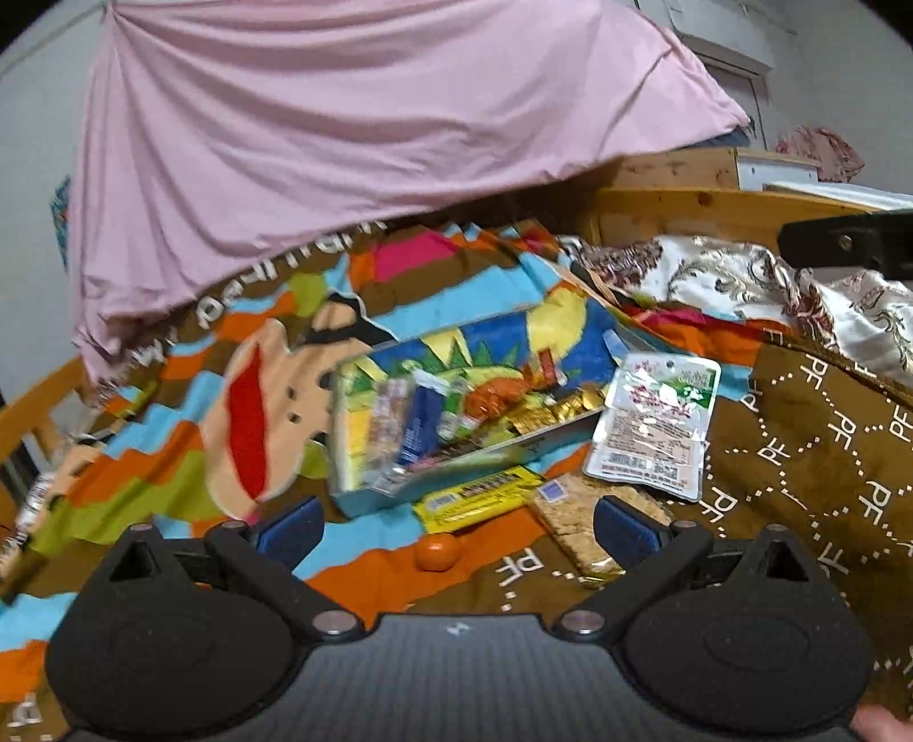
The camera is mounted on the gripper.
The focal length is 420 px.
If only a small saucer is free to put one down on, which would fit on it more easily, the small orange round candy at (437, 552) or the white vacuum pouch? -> the small orange round candy
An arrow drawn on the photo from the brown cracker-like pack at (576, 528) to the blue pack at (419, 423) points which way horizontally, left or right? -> left
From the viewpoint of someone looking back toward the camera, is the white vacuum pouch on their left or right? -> left
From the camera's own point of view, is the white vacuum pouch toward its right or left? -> right
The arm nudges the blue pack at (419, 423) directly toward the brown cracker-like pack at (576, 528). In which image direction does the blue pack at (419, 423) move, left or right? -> right
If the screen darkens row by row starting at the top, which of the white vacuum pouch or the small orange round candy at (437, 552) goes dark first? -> the white vacuum pouch
